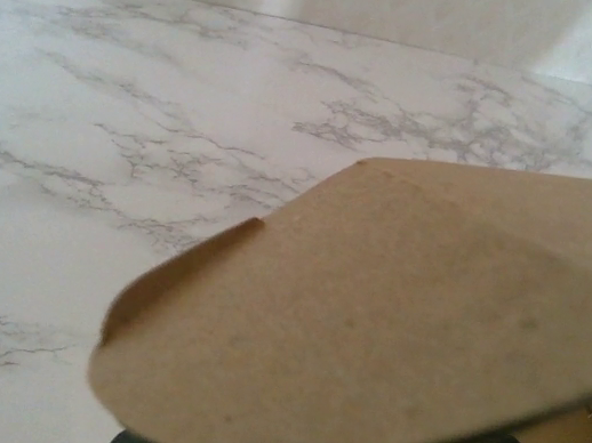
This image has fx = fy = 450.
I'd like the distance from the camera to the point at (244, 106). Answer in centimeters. ~38.6 cm
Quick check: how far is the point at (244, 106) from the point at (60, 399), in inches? ~10.2 in
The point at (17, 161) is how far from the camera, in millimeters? ~285 mm
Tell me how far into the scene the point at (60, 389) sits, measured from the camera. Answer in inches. ~8.6 in
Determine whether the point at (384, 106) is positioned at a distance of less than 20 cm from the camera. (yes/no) No
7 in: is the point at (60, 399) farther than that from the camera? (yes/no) Yes
